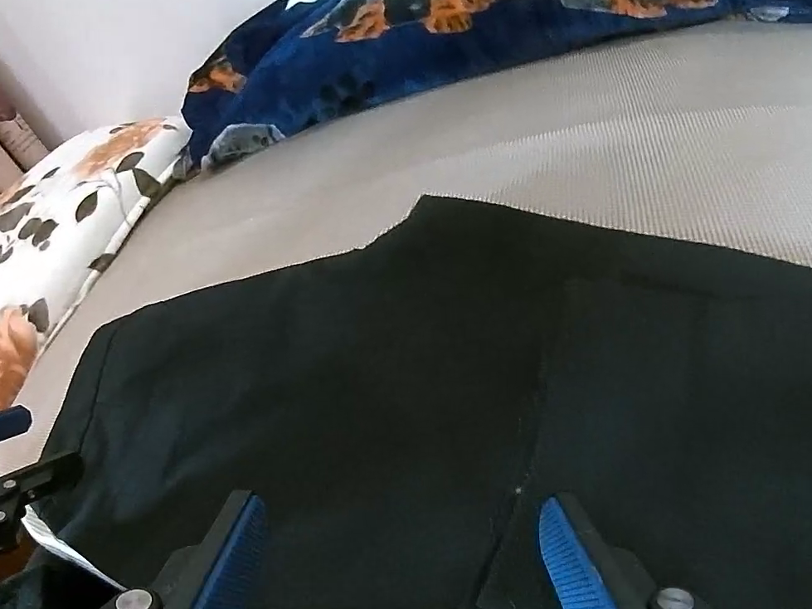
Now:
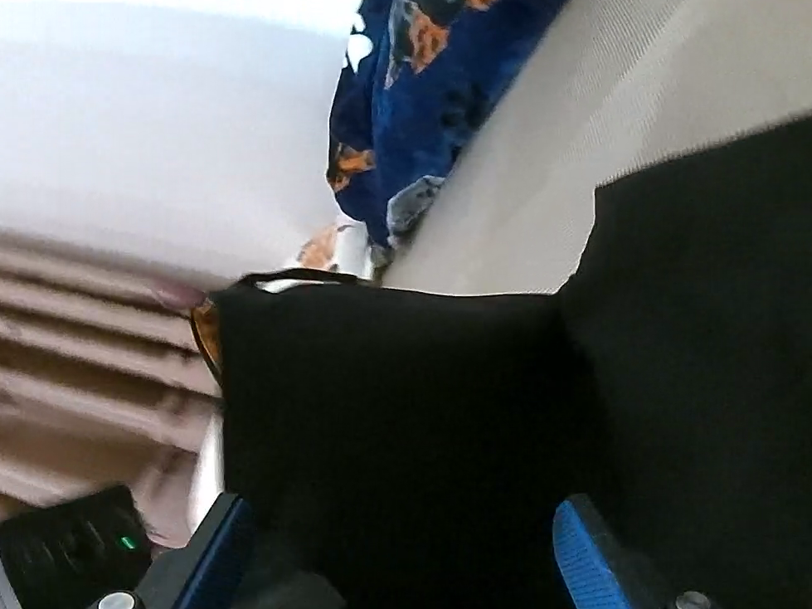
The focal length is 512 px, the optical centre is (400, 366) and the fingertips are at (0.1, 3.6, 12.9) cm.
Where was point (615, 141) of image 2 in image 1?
[464, 181]
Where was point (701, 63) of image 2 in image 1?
[573, 167]
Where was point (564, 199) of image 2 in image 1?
[387, 198]
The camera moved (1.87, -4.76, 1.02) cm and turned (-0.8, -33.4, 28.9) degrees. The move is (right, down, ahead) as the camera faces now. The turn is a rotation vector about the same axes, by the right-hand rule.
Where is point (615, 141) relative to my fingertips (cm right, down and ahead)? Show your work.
In image 1: (464, 181)
Lens distortion: too large to triangulate
Depth ≈ 26.1 cm
Right of the camera ≈ 12.6 cm
Down from the camera ≈ -13.2 cm
Offset = (right, down, depth) − fingertips = (12.6, -13.2, 26.1) − (0.1, 3.6, 12.9) = (12.5, -16.8, 13.2) cm
Is that point where the fingertips would close? no
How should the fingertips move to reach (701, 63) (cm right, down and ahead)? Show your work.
In image 1: (573, 167)
Lens distortion: too large to triangulate
Depth ≈ 19.0 cm
Right of the camera ≈ 15.1 cm
Down from the camera ≈ -15.2 cm
Offset = (right, down, depth) − fingertips = (15.1, -15.2, 19.0) − (0.1, 3.6, 12.9) = (15.0, -18.8, 6.1) cm
Is that point where the fingertips would close? no
